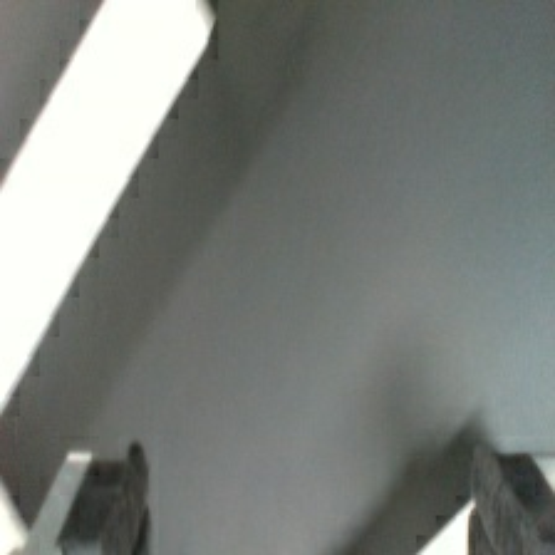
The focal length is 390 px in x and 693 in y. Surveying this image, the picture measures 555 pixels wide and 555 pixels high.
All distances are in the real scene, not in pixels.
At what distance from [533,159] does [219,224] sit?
0.440 ft

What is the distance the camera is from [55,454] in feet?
0.610

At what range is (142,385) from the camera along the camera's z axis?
0.181 metres

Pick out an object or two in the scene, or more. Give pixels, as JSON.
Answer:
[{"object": "slanting white bar", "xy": [100, 149]}]

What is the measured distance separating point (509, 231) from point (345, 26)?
85 mm

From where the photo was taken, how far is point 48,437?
0.185 meters

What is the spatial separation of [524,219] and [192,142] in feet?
0.469

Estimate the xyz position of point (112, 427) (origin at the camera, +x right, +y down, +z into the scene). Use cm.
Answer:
(-7.9, 4.1, 18.4)

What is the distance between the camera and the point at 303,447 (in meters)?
0.182

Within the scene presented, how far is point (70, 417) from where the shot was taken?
0.602 ft

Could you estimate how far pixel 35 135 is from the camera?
167mm

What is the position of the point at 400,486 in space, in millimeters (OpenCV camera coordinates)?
(55, 56, 182)

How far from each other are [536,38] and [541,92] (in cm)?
1.3

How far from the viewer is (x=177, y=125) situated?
0.168 metres

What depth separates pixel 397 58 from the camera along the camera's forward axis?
0.162 m
